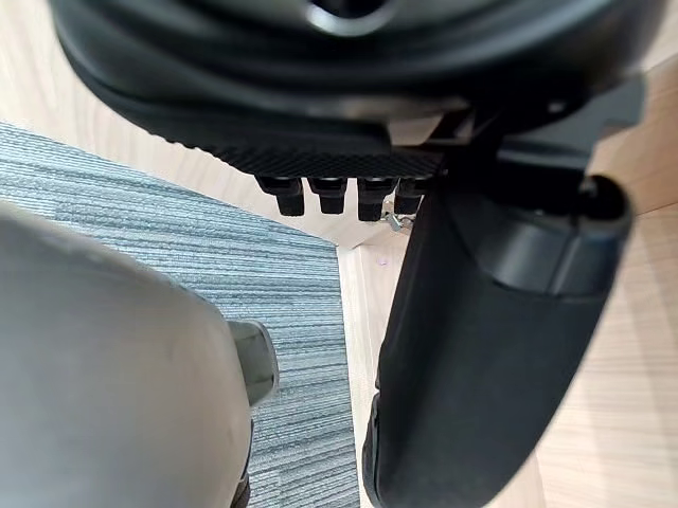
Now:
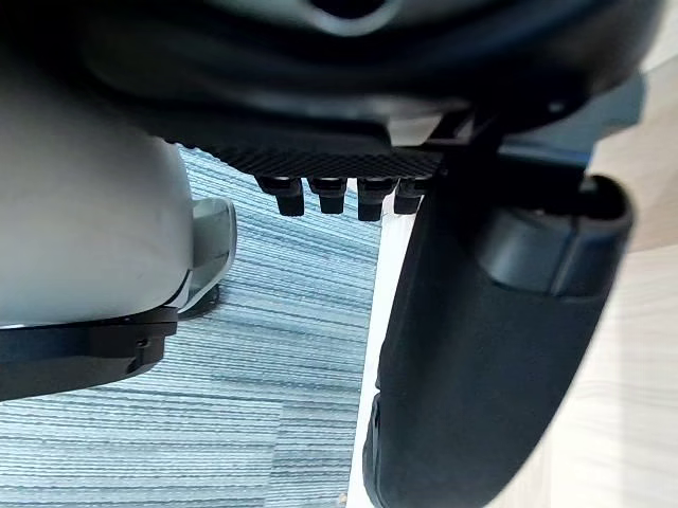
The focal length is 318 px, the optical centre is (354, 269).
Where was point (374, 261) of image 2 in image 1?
[338, 294]
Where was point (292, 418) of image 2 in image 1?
[292, 481]
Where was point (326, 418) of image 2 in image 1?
[326, 469]
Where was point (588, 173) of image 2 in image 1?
on the gripper
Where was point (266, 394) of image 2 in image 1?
[259, 466]
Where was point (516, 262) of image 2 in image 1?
on the gripper
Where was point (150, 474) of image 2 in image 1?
out of view
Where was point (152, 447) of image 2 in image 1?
out of view
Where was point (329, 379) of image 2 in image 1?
[320, 428]
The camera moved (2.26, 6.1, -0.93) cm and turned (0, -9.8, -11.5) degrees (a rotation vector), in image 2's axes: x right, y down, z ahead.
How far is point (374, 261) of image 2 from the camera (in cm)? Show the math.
In image 1: (338, 294)
Lens distortion: small
With the camera's turn undone = (338, 294) rotated by (0, 9.8, 11.5) degrees = (388, 296)
Parallax in y = 296 − 261 = 35 px
Pixels from centre = 296 − 269 = 27 px
Depth = (focal length × move down − pixels from centre × move ahead) ÷ parallax = (318 × 6.1 − 27 × (-0.93)) ÷ 35 = (1939.8 − (-25.11)) ÷ 35 = 1964.91 ÷ 35 = 56.1 cm
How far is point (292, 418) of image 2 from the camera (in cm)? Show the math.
In image 1: (292, 481)
Lens distortion: small
With the camera's turn undone = (292, 481) rotated by (0, 9.8, 11.5) degrees = (307, 464)
Parallax in y = 464 − 418 = 46 px
Pixels from centre = 464 − 269 = 195 px
Depth = (focal length × move down − pixels from centre × move ahead) ÷ parallax = (318 × 6.1 − 195 × (-0.93)) ÷ 46 = (1939.8 − (-181.35)) ÷ 46 = 2121.15 ÷ 46 = 46.1 cm
